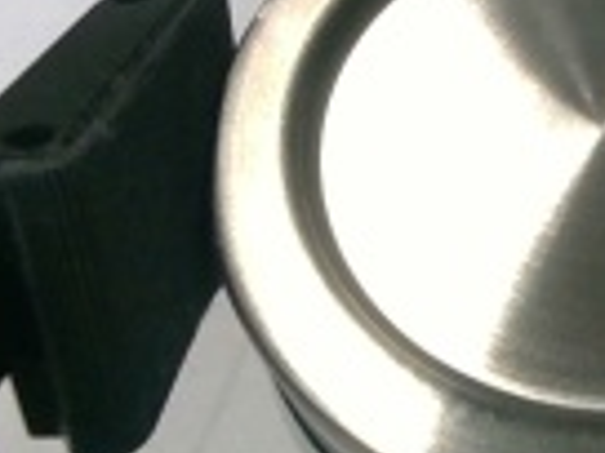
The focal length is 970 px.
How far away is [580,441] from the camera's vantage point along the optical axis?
0.072 metres

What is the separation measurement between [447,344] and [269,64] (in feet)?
0.101

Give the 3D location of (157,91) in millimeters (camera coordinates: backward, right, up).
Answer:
(-89, -12, 12)

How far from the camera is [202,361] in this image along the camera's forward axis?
0.248 metres

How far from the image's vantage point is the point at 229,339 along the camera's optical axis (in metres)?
0.248

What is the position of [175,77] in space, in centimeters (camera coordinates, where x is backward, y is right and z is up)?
(-9.2, -1.1, 1.4)

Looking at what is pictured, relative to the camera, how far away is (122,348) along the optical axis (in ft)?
0.280

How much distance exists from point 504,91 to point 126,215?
3.3 centimetres

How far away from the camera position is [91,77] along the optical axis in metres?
0.086

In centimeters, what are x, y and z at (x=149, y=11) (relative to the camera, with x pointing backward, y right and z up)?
(-9.5, -1.4, 2.0)

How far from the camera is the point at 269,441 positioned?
235mm

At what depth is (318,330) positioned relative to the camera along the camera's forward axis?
0.262ft

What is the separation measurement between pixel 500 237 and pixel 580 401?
15mm

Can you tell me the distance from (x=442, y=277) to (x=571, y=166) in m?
0.015

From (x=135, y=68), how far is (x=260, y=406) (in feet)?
0.528

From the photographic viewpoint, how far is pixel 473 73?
87 millimetres

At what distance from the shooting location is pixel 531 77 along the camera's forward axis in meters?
0.085

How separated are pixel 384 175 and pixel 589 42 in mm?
23
